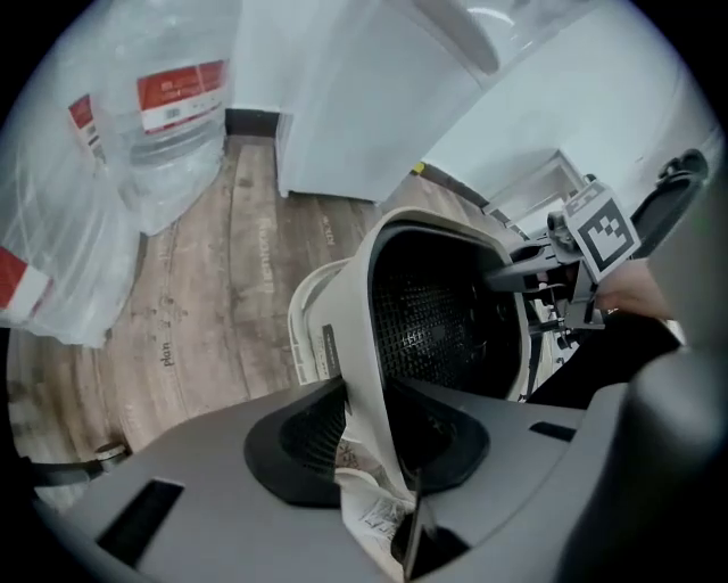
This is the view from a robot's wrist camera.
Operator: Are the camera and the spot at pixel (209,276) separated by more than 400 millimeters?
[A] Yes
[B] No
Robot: [B] No
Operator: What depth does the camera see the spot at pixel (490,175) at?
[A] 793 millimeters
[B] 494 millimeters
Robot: [A] 793 millimeters
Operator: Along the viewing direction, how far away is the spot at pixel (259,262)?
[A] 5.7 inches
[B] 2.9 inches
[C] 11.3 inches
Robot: [C] 11.3 inches
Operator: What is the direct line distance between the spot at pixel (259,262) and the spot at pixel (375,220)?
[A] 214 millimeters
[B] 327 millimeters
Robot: [B] 327 millimeters
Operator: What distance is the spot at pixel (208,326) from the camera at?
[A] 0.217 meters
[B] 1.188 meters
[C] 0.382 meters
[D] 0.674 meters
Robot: [A] 0.217 meters
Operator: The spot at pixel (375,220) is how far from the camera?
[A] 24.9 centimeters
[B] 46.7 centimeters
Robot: [B] 46.7 centimeters
